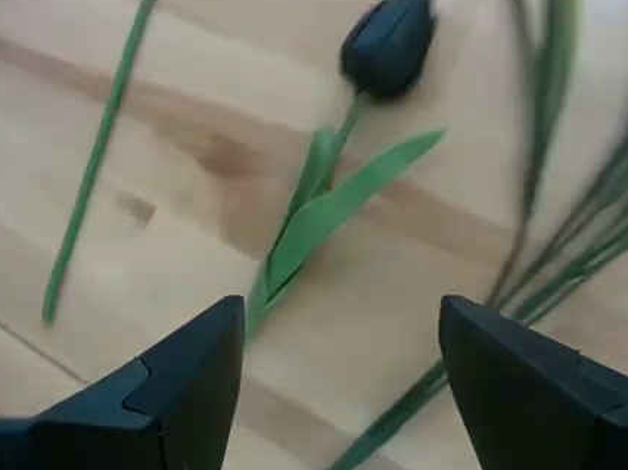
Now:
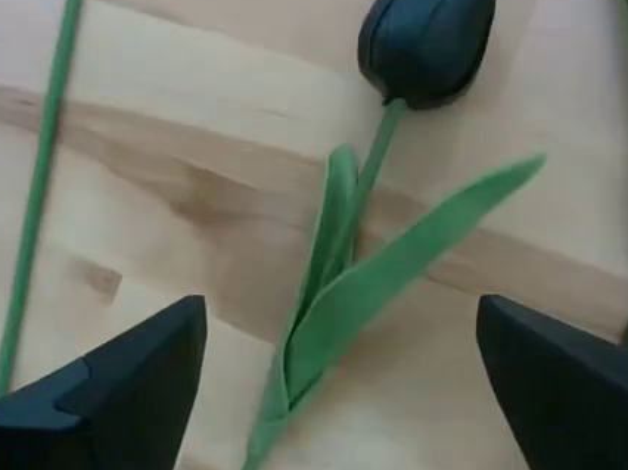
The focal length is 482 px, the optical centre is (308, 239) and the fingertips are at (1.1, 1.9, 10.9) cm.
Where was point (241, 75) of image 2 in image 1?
[257, 72]
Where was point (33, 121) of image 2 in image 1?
[104, 94]
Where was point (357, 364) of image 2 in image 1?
[318, 278]
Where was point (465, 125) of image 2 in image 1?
[409, 117]
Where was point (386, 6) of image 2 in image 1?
[359, 31]
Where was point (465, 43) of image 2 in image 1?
[407, 58]
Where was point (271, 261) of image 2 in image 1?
[265, 204]
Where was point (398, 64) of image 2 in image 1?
[363, 70]
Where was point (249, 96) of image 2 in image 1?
[262, 87]
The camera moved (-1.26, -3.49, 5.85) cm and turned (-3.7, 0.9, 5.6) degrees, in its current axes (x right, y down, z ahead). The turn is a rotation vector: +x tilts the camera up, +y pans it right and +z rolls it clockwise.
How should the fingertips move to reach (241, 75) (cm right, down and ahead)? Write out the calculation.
In image 1: (257, 72)
Lens distortion: small
Corrected for the turn = (257, 72) rotated by (3.7, -0.9, -5.6) degrees = (230, 42)
Parallax in y = 42 - 75 = -33 px
Pixels from centre = 42 - 239 = -197 px
Depth = (focal length * move down - pixels from centre * move ahead) / parallax = (482 * (-3.49) - (-197) * 5.85) / (-33) = (-1682.18 - (-1152.45)) / (-33) = -529.73 / (-33) = 16.1 cm
Right of the camera = (x - centre x) * depth / focal length = (241 - 308) * 16.1 / 482 = -2.2 cm
Down from the camera = (y - centre y) * depth / focal length = (75 - 239) * 16.1 / 482 = -5.5 cm
Offset = (right, down, depth) - fingertips = (-2.2, -5.5, 16.1) - (1.1, 1.9, 10.9) = (-3.3, -7.4, 5.2) cm
Between the fingers? no
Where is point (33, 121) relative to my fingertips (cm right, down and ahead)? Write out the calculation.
In image 1: (104, 94)
Lens distortion: small
Corrected for the turn = (104, 94) rotated by (3.7, -0.9, -5.6) degrees = (76, 80)
Parallax in x = 76 - 33 = 43 px
Pixels from centre = 76 - 308 = -232 px
Depth = (focal length * move right - pixels from centre * move ahead) / parallax = (482 * (-1.26) - (-232) * 5.85) / 43 = (-607.32 - (-1357.2)) / 43 = 749.88 / 43 = 17.4 cm
Right of the camera = (x - centre x) * depth / focal length = (33 - 308) * 17.4 / 482 = -9.9 cm
Down from the camera = (y - centre y) * depth / focal length = (121 - 239) * 17.4 / 482 = -4.3 cm
Offset = (right, down, depth) - fingertips = (-9.9, -4.3, 17.4) - (1.1, 1.9, 10.9) = (-11.0, -6.2, 6.5) cm
Between the fingers? no
